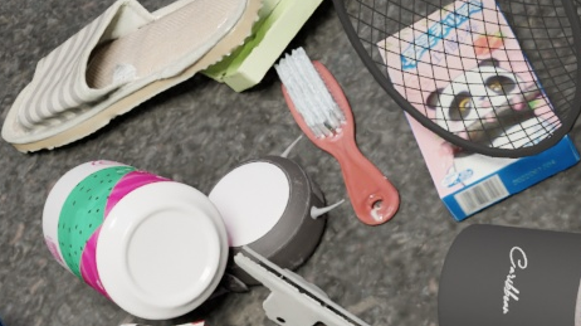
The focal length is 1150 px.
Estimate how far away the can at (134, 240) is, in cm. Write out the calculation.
Edge pixels: (43, 238), (228, 238)
True span ≈ 12.6 cm
Apparent span = 228 - 43 = 185 px
Distance = focal length * true span / apparent span = 1150 * 12.6 / 185 = 78.3 cm
